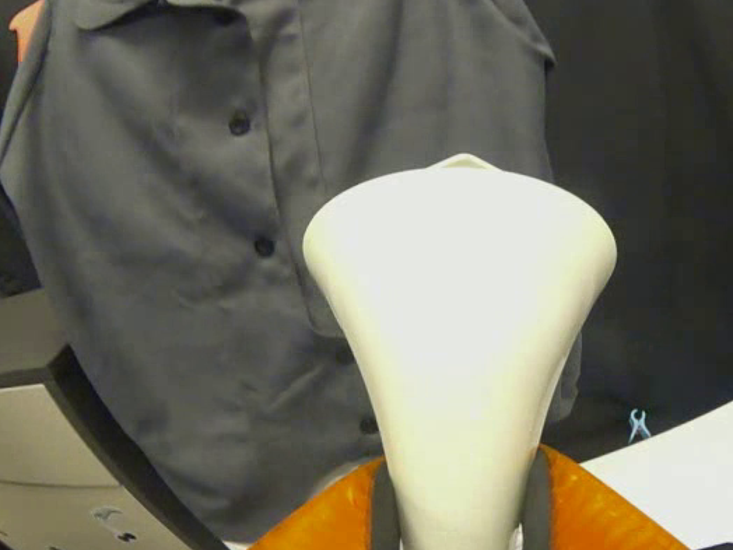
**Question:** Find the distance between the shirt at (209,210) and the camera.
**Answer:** Approximately 31.3 centimeters.

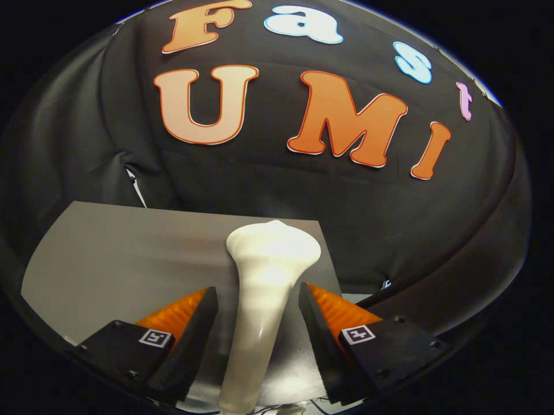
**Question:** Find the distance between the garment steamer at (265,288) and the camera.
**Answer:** Approximately 15.6 centimeters.

